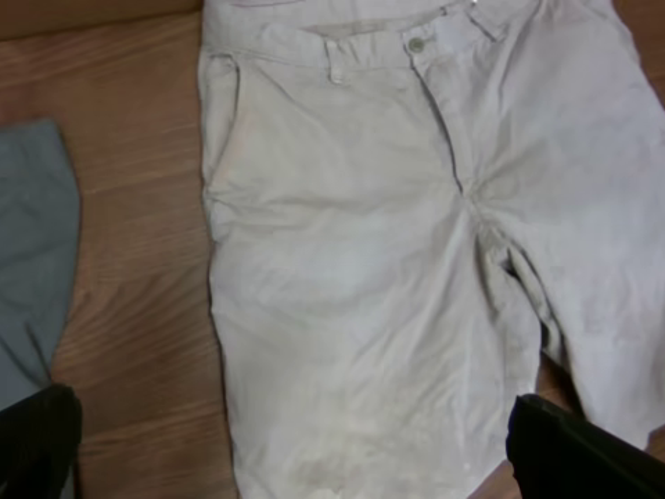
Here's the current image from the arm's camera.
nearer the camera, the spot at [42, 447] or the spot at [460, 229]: spot at [42, 447]
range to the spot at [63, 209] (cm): 38.3
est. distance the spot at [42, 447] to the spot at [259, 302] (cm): 34.1
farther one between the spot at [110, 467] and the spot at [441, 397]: spot at [441, 397]
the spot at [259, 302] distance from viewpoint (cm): 41.8
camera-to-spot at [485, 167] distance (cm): 49.2
